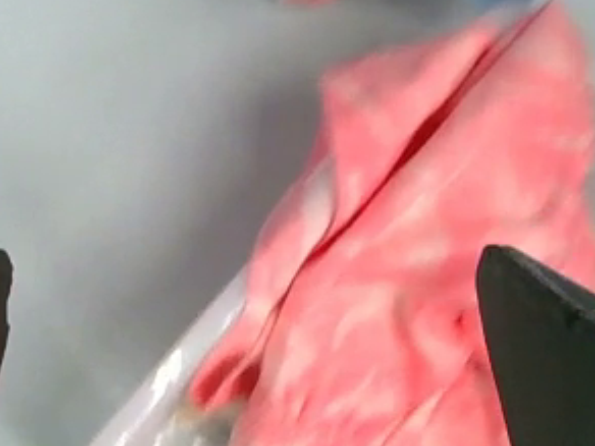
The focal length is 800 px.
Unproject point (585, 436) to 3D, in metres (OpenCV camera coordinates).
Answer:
(0.037, 0.027, 0.106)

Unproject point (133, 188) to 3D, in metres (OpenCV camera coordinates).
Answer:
(-0.095, -0.020, 0.457)

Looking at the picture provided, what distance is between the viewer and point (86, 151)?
17.73 inches

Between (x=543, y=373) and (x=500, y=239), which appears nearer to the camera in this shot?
(x=543, y=373)

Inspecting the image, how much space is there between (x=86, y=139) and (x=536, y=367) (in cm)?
37.1

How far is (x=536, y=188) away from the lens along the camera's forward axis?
1.335ft

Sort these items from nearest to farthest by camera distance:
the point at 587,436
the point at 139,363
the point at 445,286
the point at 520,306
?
1. the point at 587,436
2. the point at 520,306
3. the point at 445,286
4. the point at 139,363

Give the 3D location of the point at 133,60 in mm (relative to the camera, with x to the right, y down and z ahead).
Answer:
(-97, -97, 463)

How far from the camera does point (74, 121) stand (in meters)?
0.45

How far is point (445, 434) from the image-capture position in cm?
47.4

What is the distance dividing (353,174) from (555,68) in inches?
4.80

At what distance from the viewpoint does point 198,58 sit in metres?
0.47

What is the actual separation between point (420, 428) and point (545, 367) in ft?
1.15

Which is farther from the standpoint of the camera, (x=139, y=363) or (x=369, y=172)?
(x=139, y=363)

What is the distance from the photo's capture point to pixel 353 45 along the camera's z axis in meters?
0.51

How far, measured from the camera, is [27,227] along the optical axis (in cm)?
43.7

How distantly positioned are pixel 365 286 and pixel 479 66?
12.6cm

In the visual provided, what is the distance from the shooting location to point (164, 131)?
0.47 meters

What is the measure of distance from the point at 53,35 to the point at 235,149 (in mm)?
125

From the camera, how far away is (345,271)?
1.247 feet

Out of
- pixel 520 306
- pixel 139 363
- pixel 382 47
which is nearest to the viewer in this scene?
pixel 520 306

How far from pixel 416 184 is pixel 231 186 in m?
0.13
